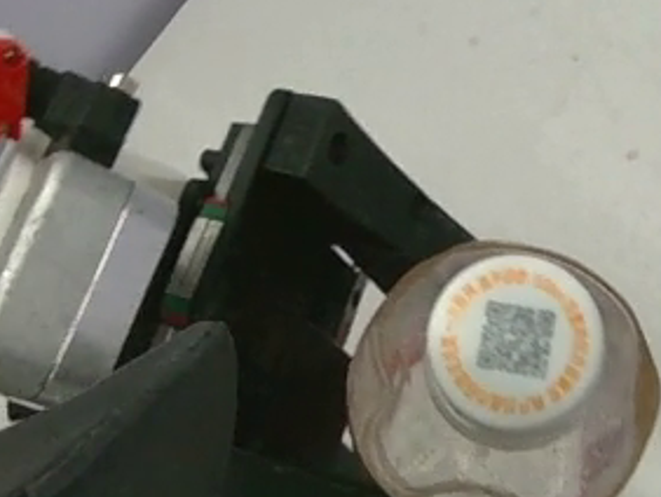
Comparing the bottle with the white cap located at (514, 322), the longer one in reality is the bottle.
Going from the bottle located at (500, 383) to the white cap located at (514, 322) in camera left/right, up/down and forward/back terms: 0.002 m to the right, 0.010 m up and 0.001 m forward.
